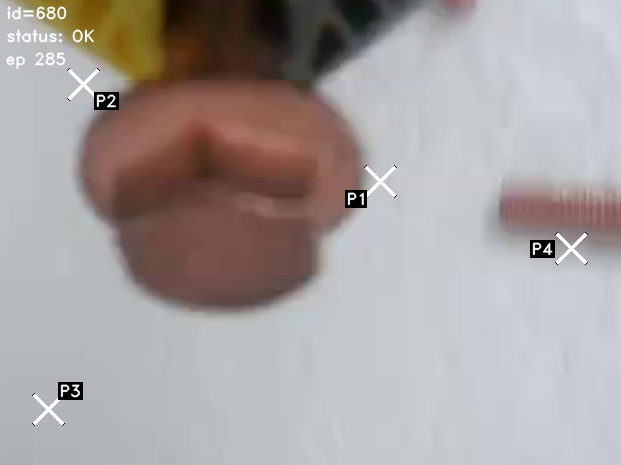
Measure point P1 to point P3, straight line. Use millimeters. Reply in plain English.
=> It's about 179 millimeters.
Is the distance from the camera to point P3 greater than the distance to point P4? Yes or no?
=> no
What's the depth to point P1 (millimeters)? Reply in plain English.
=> About 327 millimeters.
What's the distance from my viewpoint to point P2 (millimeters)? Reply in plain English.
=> Approximately 303 millimeters.
